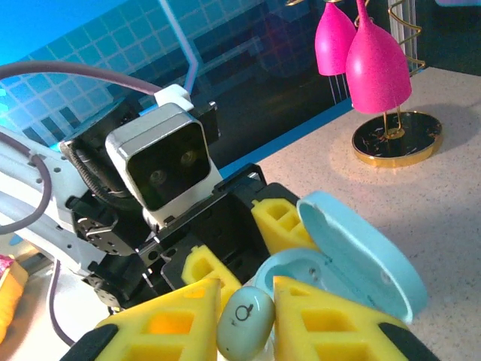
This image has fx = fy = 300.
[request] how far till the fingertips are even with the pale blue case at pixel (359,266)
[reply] 0.027 m.
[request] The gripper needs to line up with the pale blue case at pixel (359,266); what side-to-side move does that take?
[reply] 0.048 m to the right.
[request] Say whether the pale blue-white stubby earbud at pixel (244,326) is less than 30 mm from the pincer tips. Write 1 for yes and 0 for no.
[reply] 1
